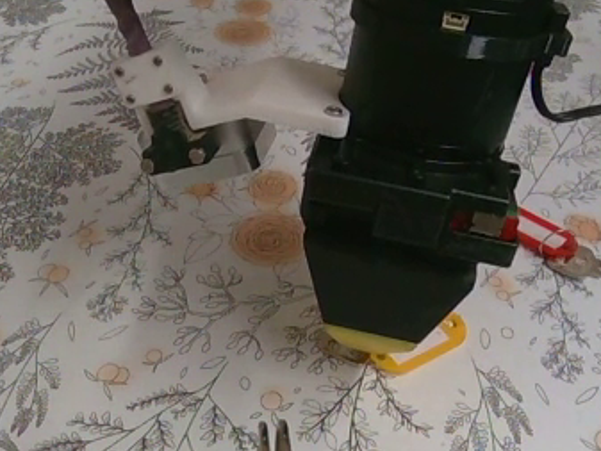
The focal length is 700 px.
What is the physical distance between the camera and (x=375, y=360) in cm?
29.2

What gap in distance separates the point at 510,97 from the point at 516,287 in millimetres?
140

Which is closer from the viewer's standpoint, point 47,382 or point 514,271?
point 47,382

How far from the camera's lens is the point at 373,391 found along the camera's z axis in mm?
283

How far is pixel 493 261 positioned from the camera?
21.4cm

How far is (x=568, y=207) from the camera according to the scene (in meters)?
0.379

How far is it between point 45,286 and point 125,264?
3.9 cm

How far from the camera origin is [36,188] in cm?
37.3

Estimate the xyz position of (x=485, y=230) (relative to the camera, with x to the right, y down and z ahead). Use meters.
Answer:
(0.055, 0.002, 0.211)

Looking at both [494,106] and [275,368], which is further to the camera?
[275,368]

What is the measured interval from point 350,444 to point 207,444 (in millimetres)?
55

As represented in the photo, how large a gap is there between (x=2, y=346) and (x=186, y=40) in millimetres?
282

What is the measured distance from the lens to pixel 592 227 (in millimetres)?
367

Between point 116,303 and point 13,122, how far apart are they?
0.170 meters

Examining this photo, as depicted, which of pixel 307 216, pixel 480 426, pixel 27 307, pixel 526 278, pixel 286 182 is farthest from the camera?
pixel 286 182

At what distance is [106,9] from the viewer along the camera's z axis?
0.532 m

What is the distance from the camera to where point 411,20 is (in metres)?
0.203

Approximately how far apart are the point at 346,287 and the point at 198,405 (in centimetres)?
8.2

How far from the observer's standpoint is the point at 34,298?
0.313 m

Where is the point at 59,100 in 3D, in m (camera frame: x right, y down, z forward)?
(-0.151, -0.078, 0.437)

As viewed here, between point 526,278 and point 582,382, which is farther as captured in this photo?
point 526,278

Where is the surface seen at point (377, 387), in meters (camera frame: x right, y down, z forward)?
(0.032, 0.067, 0.285)

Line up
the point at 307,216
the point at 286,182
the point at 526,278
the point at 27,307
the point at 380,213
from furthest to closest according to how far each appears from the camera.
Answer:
the point at 286,182 → the point at 526,278 → the point at 27,307 → the point at 307,216 → the point at 380,213
